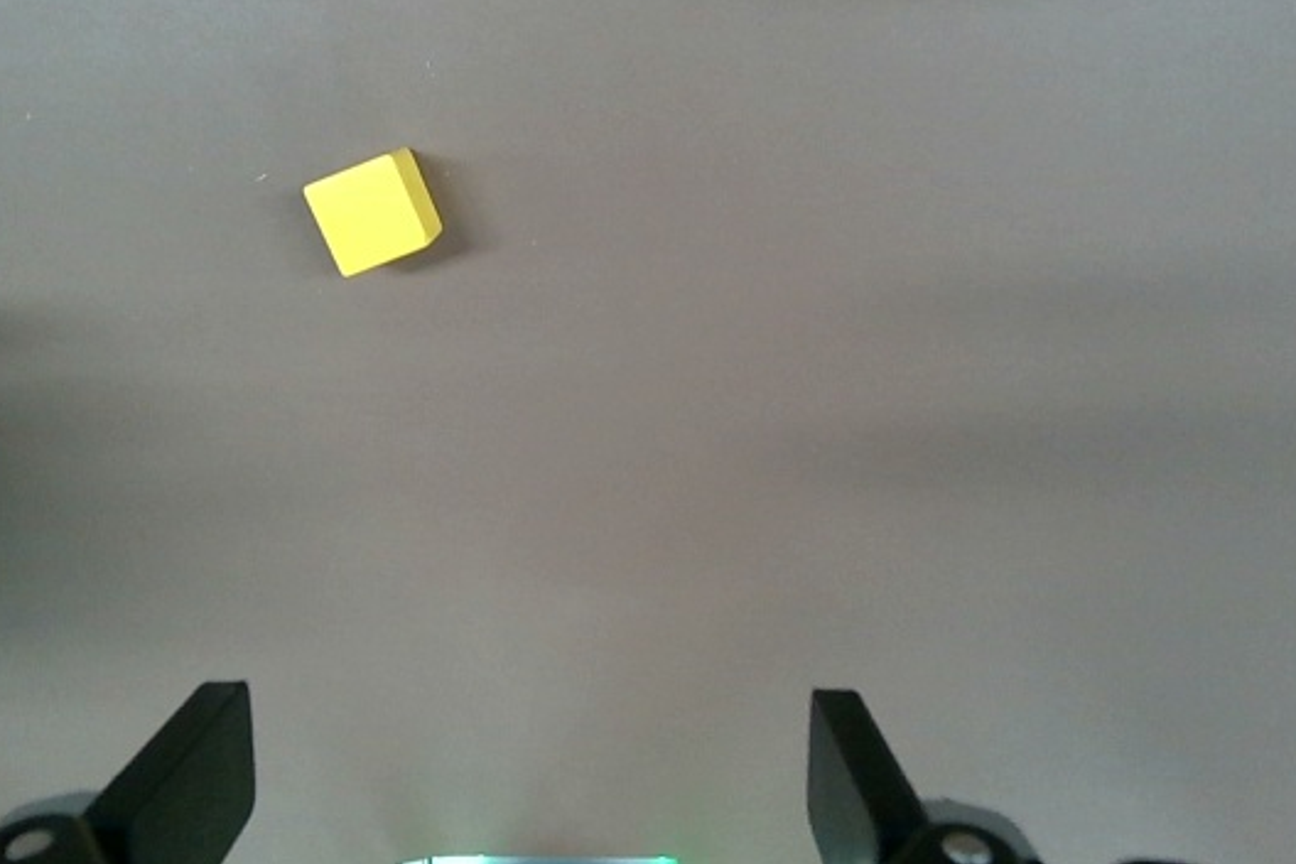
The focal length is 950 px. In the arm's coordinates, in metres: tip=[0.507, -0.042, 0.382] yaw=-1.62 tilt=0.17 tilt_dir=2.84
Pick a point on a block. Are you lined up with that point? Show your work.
Block: pixel (376, 214)
Going straight down, the gripper lands at: (604, 284)
Error right in the picture ≈ -0.112 m
Error up in the picture ≈ 0.046 m
Picture right, in the arm's axes = (cos(yaw), sin(yaw)) = (cos(-1.62), sin(-1.62)) = (-0.049, -0.999)
Picture up, in the arm's axes = (-sin(yaw), cos(yaw)) = (0.999, -0.049)
Move = error right × picture right + error up × picture up = -0.112 × (-0.049, -0.999) + 0.046 × (0.999, -0.049) = (0.051, 0.110) m
Target = tip + move = (0.507, -0.042) + (0.051, 0.110) = (0.558, 0.068) m
Length of the move = √(0.051² + 0.110²) = 0.121 m
Lined up (within 0.02 m)? 0.121 ≥ 0.02, so no
